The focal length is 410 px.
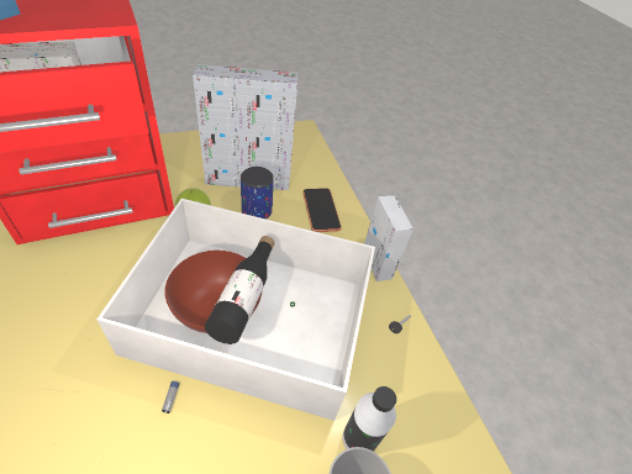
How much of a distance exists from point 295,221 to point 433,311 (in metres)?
0.984

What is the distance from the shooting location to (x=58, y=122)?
1.937ft

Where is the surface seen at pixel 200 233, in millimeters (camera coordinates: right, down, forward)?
(-252, -7, 889)

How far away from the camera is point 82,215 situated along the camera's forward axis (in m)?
0.852

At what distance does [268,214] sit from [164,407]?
0.485 m

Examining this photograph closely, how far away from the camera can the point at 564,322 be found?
1779 millimetres

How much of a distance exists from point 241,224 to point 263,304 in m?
0.168

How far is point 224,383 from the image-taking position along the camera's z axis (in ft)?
2.240

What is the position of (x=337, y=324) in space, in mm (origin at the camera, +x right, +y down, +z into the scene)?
(41, 171, 808)

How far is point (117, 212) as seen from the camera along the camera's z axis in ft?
2.763

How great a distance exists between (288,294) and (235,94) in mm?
432

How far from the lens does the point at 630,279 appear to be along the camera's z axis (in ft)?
6.553

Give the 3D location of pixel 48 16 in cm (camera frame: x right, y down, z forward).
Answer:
(-42.4, -34.9, 65.3)

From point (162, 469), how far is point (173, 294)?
0.963 feet

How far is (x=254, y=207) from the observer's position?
94.3cm

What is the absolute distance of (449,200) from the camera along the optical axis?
224.8cm

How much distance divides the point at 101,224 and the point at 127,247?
0.079 meters

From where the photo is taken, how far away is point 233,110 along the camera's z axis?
900mm
